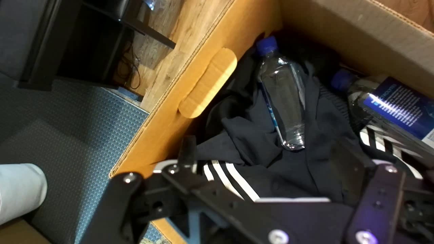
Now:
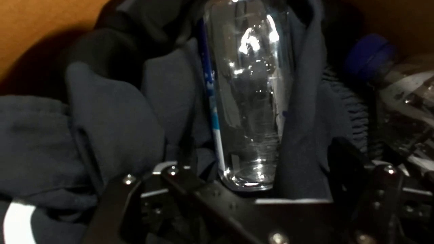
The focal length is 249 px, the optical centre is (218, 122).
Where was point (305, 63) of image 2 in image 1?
[310, 93]
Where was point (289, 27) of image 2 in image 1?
[300, 76]
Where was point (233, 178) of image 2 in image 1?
[288, 145]
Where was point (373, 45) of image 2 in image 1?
[342, 75]
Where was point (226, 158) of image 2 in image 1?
[283, 137]
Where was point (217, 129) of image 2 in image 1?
[276, 126]
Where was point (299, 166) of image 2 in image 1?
[315, 136]
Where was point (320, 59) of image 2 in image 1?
[316, 90]
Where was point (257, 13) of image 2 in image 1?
[284, 74]
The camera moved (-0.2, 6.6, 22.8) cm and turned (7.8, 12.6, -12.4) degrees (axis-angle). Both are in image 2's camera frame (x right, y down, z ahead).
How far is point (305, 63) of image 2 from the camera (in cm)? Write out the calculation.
Match in image 1: (310, 93)
Lens distortion: small
Corrected for the turn = (310, 93) rotated by (-7.8, -12.6, 12.4) degrees = (252, 141)
Disparity in y = 141 - 63 = 78 px
Pixels from centre = 141 - 122 = 19 px
Depth = (focal length · move down - pixels from centre · move ahead) / disparity = (249 · 6.6 - 19 · 22.8) / 78 = (1643.4 - 433.2) / 78 = 1210.2 / 78 = 15.5 cm
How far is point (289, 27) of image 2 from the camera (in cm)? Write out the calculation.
Match in image 1: (300, 76)
Lens distortion: small
Corrected for the turn = (300, 76) rotated by (-7.8, -12.6, 12.4) degrees = (246, 123)
Disparity in y = 123 - 27 = 96 px
Pixels from centre = 123 - 122 = 1 px
Depth = (focal length · move down - pixels from centre · move ahead) / disparity = (249 · 6.6 - 1 · 22.8) / 96 = (1643.4 - 22.8) / 96 = 1620.6 / 96 = 16.9 cm
